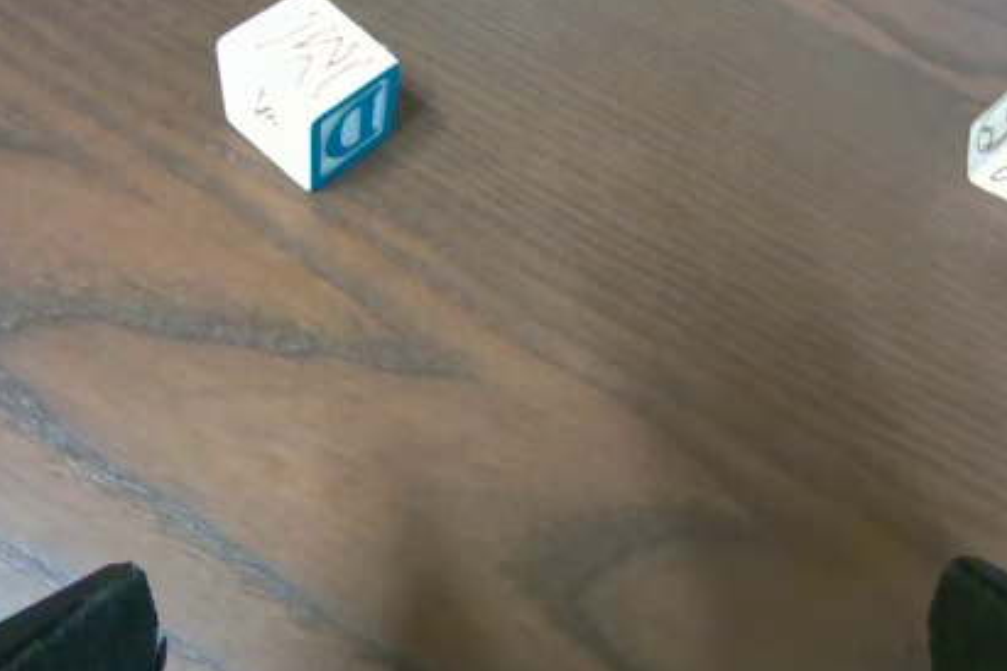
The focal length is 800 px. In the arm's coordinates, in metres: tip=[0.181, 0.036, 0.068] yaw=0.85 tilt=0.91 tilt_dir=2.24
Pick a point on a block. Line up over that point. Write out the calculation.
Block: pixel (307, 74)
Where the gripper would land: (440, 666)
Offset right in the picture ≈ -0.042 m
Offset up in the picture ≈ 0.119 m
Picture right, in the arm's axes = (cos(yaw), sin(yaw)) = (cos(0.85), sin(0.85)) = (0.660, 0.751)
Picture up, in the arm's axes = (-sin(yaw), cos(yaw)) = (-0.751, 0.660)
Move = offset right * picture right + offset up * picture up = -0.042 * (0.660, 0.751) + 0.119 * (-0.751, 0.660) = (-0.117, 0.047) m
Goal = tip + move = (0.181, 0.036) + (-0.117, 0.047) = (0.064, 0.083) m
Distance to move = sqrt((-0.117)^2 + 0.047^2) = 0.126 m
Lined up before moving (within 0.02 m)? 0.126 >= 0.02, so no
